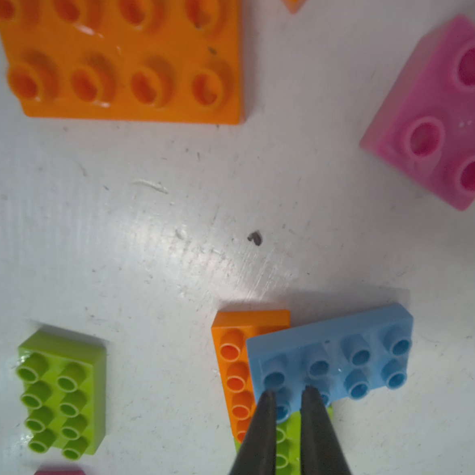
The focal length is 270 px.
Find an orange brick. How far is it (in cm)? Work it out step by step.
Location: (109, 55)
Opposite edges: (7, 58), (240, 58)
Size in the image = 240 − 7 = 233 px
Real size ≈ 6.4 cm
Distance from the camera = focal length × real size / size in the image = 270 × 6.4 / 233 = 7.4 cm
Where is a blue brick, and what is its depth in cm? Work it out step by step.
Location: (346, 355)
Opposite edges: (252, 383), (410, 346)
Size in the image = √((410 − 252)² + (383 − 346)²) = 162 px
Real size ≈ 6.2 cm
Distance from the camera = focal length × real size / size in the image = 270 × 6.2 / 162 = 10.3 cm
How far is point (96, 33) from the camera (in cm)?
7.1
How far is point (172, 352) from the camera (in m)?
0.13
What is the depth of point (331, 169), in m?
0.09
